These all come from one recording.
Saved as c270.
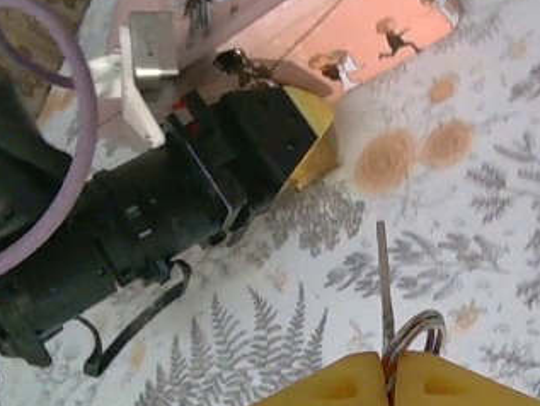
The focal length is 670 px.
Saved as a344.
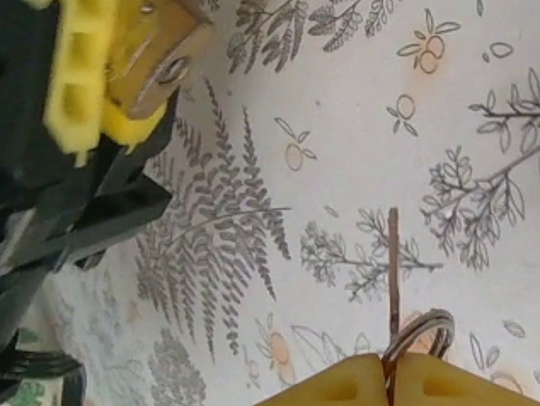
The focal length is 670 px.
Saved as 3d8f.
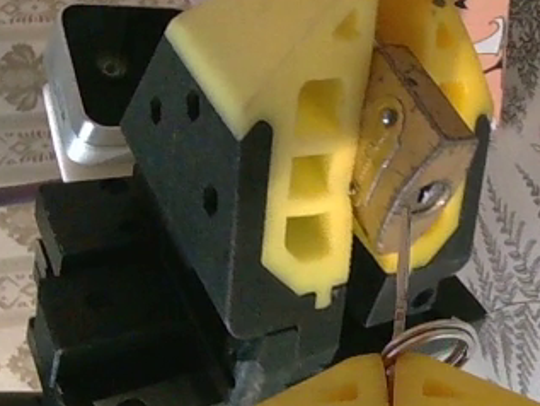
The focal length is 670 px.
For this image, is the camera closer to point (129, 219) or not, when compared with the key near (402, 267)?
no
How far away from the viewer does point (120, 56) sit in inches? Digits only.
7.6
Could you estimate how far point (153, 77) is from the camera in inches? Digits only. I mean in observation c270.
14.4
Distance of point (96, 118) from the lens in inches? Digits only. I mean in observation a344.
6.2
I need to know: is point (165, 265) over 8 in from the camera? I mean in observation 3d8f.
no
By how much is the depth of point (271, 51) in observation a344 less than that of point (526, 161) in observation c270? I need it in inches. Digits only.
4.7
